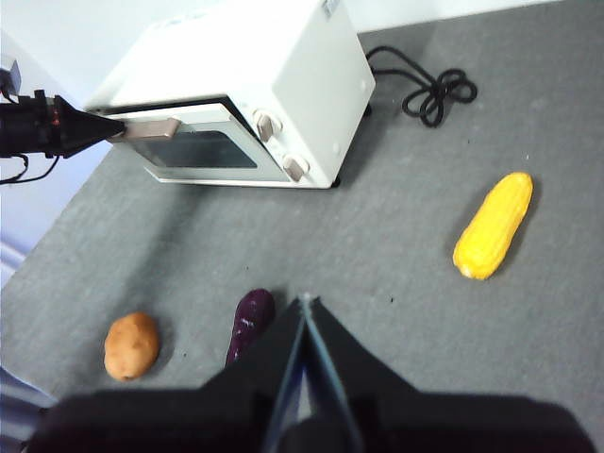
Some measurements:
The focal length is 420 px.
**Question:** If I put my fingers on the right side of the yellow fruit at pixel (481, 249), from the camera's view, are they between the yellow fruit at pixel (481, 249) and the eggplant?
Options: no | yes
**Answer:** no

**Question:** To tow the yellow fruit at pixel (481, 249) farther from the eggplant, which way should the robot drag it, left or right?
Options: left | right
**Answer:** right

